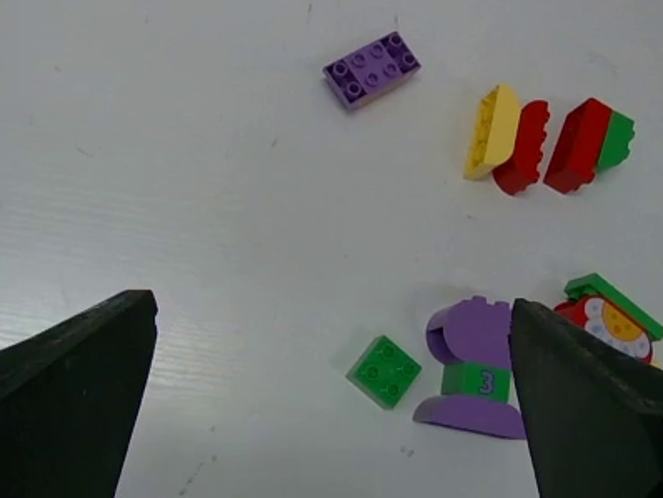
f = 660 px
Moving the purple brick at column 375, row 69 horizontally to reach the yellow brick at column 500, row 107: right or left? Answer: Right
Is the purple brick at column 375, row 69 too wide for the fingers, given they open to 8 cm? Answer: No
